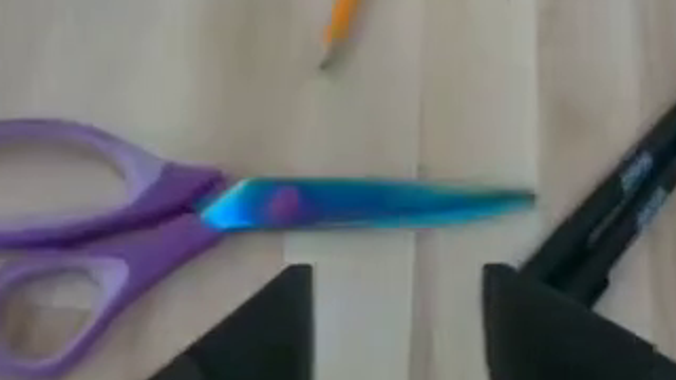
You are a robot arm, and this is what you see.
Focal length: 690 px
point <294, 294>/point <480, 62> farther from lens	Point <480, 62>
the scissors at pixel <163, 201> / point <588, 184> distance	16.5 cm
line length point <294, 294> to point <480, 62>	19.5 cm
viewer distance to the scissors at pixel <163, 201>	22.4 cm
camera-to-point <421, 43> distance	26.3 cm
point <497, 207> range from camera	25.6 cm
